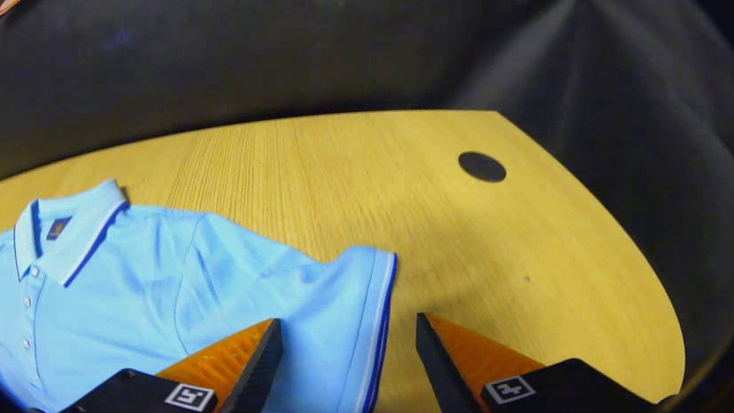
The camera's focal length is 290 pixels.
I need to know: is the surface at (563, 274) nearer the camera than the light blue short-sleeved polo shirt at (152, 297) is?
no

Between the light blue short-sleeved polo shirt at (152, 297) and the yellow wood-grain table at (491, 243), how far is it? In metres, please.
That's roughly 0.246 m.

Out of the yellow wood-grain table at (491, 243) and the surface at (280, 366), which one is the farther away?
I think the yellow wood-grain table at (491, 243).

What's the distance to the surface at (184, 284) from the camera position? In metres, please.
The depth is 0.149 m.

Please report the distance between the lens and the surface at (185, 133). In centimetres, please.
Its depth is about 27.2 cm.

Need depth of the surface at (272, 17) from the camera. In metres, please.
Roughly 0.214 m from the viewpoint.

